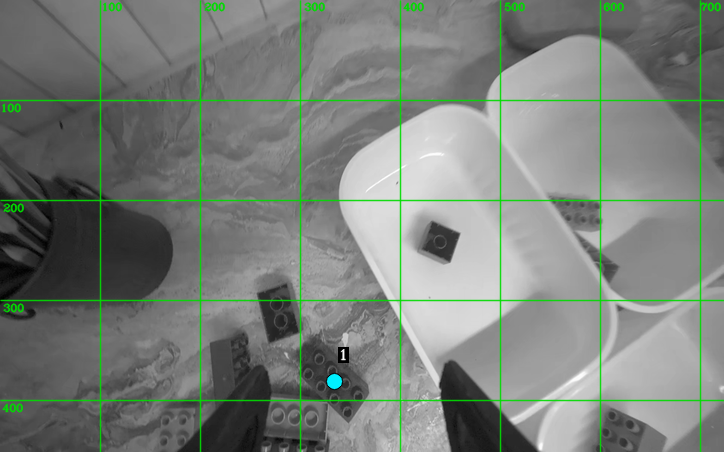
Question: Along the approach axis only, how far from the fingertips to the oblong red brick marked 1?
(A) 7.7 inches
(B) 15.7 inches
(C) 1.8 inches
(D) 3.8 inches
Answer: D

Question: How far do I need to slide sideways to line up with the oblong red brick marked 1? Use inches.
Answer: Left: 0.7 inches.

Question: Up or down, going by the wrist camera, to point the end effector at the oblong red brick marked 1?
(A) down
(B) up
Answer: A

